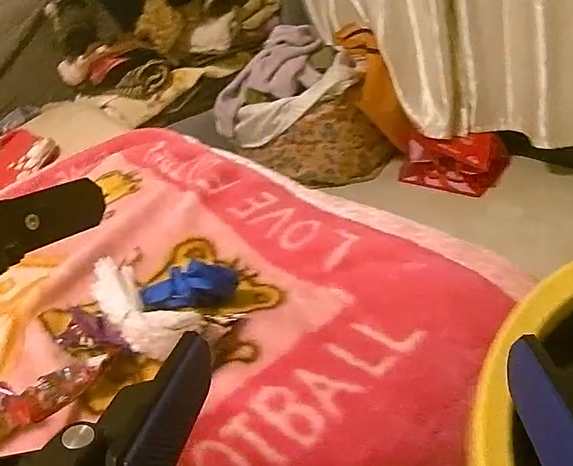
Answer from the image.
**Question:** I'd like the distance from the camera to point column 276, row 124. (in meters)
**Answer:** 1.515 m

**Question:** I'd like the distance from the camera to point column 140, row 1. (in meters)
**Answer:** 1.593 m

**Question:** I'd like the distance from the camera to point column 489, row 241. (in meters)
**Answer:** 1.205 m

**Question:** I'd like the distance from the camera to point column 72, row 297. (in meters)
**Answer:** 0.446 m

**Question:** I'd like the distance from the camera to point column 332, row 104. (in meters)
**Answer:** 1.463 m

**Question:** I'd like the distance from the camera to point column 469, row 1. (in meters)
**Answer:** 1.240 m

